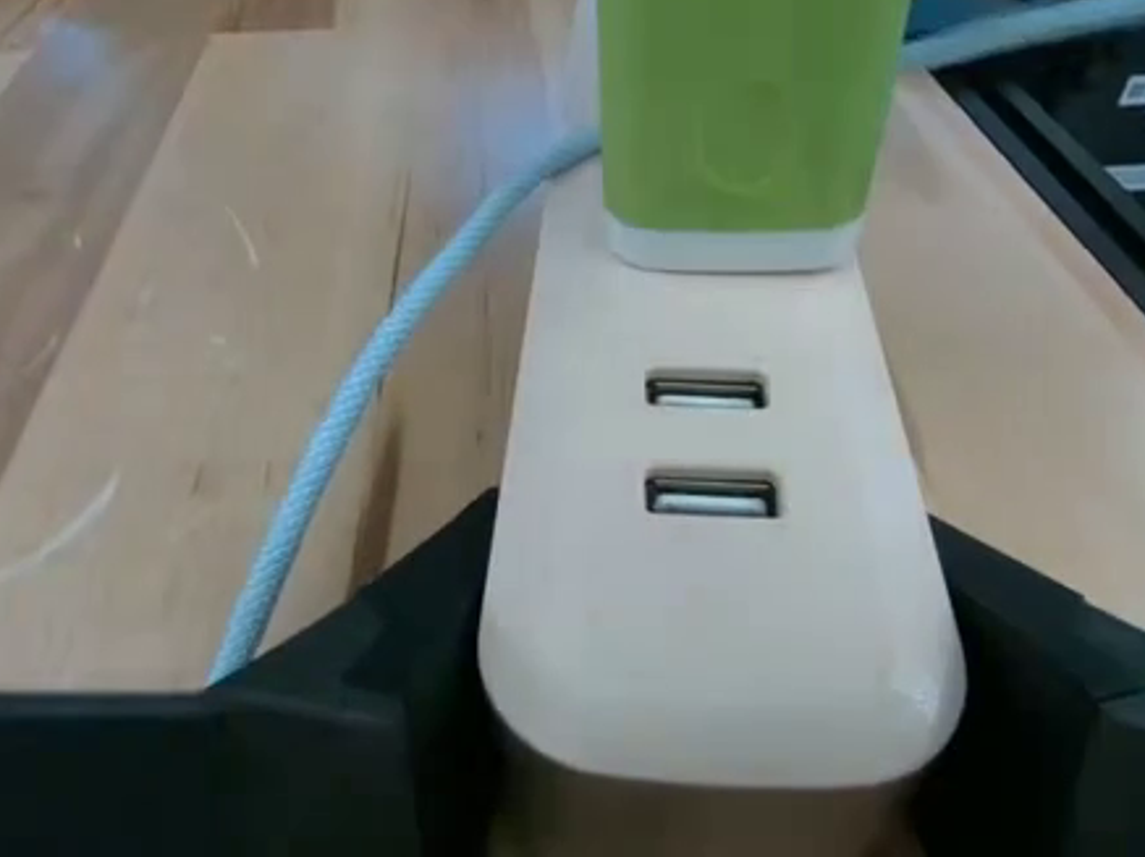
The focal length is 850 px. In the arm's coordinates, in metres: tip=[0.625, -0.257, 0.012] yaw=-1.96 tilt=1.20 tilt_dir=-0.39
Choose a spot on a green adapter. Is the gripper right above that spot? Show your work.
Green adapter: pixel (753, 72)
Going straight down, the gripper lands at: (667, 542)
Offset right in the picture: about 0.009 m
Offset up in the picture: about 0.028 m
Picture right, in the arm's axes = (cos(yaw), sin(yaw)) = (cos(-1.96), sin(-1.96)) = (-0.379, -0.925)
Picture up, in the arm's axes = (-sin(yaw), cos(yaw)) = (0.925, -0.379)
Move = offset right * picture right + offset up * picture up = 0.009 * (-0.379, -0.925) + 0.028 * (0.925, -0.379) = (0.022, -0.019) m
Target = tip + move = (0.625, -0.257) + (0.022, -0.019) = (0.647, -0.276) m
Length of the move = sqrt(0.022^2 + (-0.019)^2) = 0.029 m
Lined up (within 0.02 m)? 0.029 >= 0.02, so no
